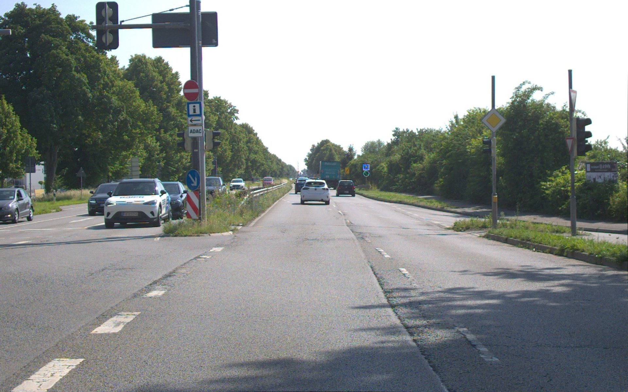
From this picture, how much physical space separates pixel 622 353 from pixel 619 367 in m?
0.62

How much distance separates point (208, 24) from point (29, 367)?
952 inches

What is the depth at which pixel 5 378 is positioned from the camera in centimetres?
830

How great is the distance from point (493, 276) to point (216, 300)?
4.83 metres

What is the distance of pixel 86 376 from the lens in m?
8.40

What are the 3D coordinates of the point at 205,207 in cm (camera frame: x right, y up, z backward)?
(-294, -42, -3103)

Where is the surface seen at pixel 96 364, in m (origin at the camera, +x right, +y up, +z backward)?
(-1.71, -1.37, -8.92)

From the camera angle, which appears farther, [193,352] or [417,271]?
[417,271]

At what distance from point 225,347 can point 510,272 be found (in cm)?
814

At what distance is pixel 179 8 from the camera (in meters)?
32.2

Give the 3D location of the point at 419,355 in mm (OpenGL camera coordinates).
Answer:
(902, -1356, -9371)

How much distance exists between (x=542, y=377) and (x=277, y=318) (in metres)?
4.01

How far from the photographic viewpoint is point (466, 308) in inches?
494

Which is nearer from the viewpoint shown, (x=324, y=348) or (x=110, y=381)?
(x=110, y=381)

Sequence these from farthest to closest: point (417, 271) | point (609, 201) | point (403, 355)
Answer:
point (609, 201) → point (417, 271) → point (403, 355)

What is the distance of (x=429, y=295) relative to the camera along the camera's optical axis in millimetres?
13817

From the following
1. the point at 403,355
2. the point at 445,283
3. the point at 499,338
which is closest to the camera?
the point at 403,355

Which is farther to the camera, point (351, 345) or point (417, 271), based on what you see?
point (417, 271)

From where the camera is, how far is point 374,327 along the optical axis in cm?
1114

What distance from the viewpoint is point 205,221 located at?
30.8m

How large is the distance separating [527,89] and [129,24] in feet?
101

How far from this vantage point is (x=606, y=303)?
13.1 metres

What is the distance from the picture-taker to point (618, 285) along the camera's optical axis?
48.6 feet
